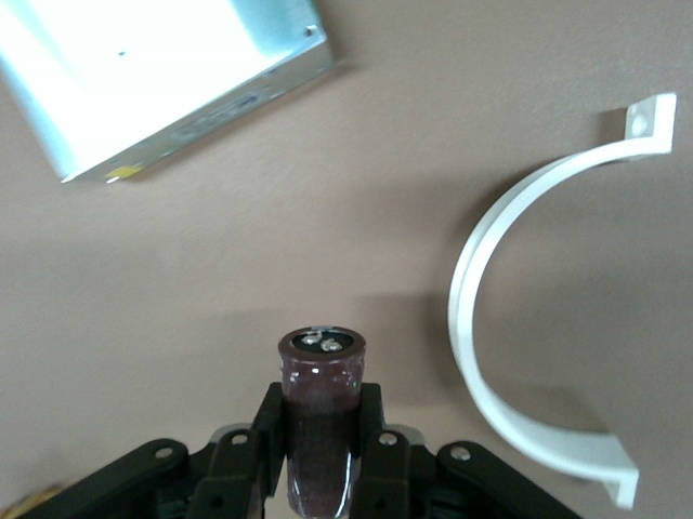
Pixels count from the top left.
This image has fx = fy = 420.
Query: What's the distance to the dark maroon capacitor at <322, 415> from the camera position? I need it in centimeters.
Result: 13.5 cm
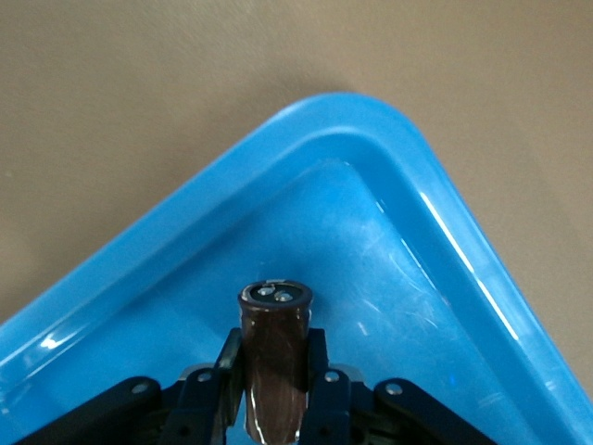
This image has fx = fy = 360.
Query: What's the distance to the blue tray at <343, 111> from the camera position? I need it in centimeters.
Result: 12.0 cm
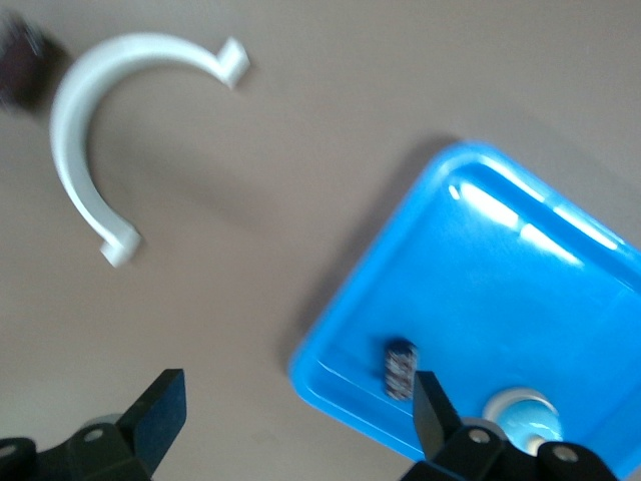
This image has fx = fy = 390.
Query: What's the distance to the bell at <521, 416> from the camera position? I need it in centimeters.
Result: 35.4 cm
